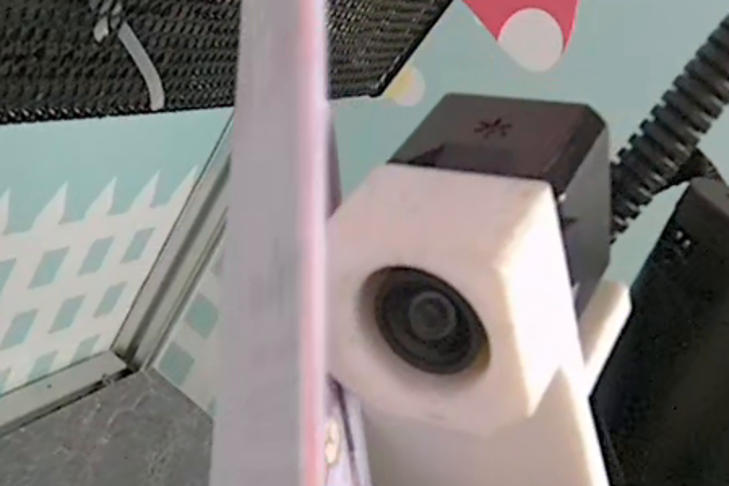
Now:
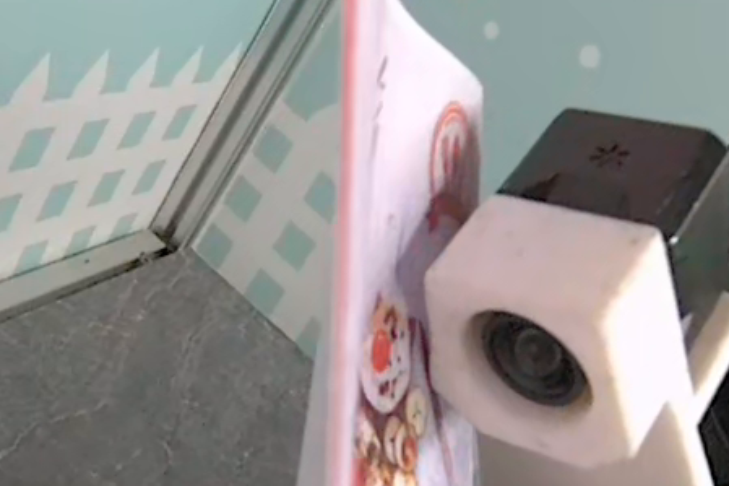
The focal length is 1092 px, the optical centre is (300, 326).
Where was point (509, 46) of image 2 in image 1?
hidden
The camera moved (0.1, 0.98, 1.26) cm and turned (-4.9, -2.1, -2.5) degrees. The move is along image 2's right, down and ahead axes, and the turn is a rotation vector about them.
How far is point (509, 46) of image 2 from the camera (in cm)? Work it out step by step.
Match in image 1: hidden, so can't triangulate
Estimated depth ~ 80.9 cm
